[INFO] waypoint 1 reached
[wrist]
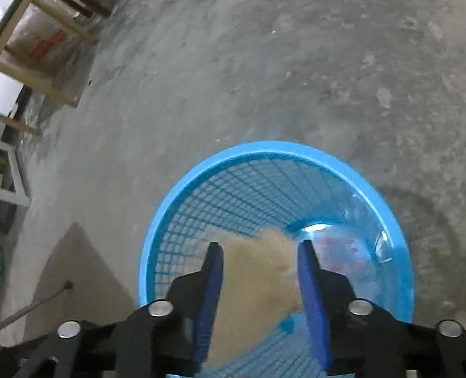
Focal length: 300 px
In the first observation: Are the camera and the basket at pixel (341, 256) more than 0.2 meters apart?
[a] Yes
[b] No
[a]
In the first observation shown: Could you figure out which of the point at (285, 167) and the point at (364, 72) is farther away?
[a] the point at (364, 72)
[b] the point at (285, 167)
[a]
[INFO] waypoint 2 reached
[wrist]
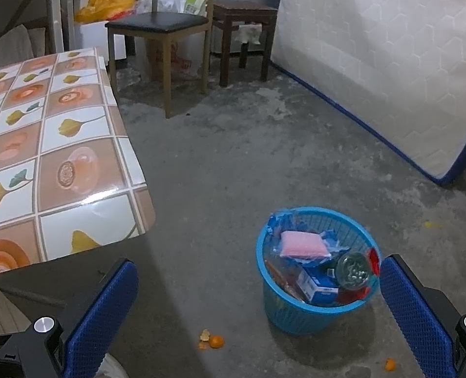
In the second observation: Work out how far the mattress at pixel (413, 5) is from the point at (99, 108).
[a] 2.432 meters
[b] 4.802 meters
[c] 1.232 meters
[c]
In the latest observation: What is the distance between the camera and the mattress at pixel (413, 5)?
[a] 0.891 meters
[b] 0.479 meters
[a]
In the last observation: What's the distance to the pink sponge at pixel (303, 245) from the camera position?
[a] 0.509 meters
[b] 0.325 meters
[a]
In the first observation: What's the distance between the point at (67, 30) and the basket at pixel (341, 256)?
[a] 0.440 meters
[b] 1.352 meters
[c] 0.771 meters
[b]
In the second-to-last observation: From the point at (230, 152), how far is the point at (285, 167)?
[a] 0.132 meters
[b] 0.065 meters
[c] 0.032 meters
[b]
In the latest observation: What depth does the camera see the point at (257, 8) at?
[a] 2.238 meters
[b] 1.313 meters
[b]
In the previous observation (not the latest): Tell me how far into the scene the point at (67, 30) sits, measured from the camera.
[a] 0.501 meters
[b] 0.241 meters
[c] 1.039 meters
[c]
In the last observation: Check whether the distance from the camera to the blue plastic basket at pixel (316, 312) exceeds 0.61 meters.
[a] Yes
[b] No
[b]
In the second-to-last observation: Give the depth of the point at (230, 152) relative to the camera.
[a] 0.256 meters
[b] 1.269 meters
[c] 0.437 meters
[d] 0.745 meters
[a]
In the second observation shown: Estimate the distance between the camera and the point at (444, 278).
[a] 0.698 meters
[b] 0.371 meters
[a]
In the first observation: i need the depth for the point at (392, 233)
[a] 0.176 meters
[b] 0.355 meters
[a]
